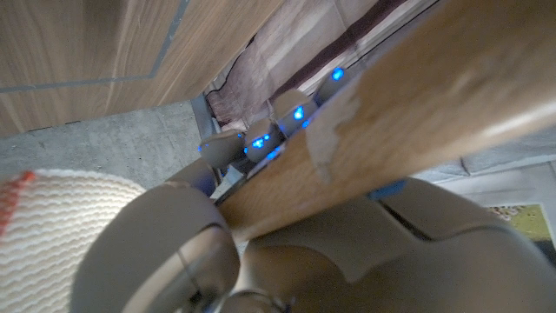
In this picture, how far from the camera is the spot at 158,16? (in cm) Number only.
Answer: 36.0
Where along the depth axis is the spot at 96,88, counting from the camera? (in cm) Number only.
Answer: 47.3
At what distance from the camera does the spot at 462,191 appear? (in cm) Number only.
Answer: 41.2
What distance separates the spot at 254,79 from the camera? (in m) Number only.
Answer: 0.660
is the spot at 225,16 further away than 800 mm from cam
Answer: No
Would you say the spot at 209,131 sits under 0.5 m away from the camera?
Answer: No
